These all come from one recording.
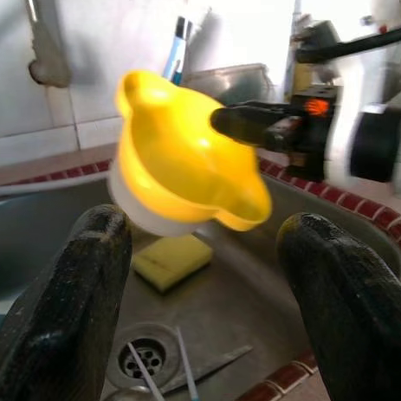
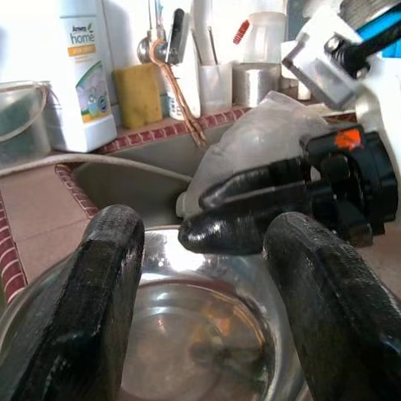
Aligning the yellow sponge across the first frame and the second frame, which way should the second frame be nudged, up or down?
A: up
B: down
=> B
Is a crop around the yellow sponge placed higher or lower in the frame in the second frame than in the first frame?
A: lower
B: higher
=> B
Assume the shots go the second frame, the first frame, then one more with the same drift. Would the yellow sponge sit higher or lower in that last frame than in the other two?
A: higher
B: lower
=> B
